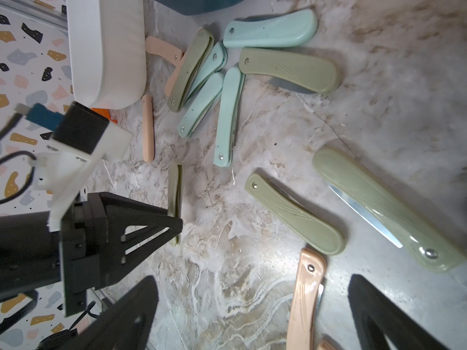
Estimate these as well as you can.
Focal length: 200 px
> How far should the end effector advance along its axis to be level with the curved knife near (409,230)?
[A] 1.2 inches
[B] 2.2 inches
[A] 1.2 inches
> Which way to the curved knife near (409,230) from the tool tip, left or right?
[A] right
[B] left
[A] right
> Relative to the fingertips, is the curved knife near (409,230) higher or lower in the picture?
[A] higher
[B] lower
[A] higher
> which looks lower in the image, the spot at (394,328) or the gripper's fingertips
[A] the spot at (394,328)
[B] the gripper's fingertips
[A] the spot at (394,328)
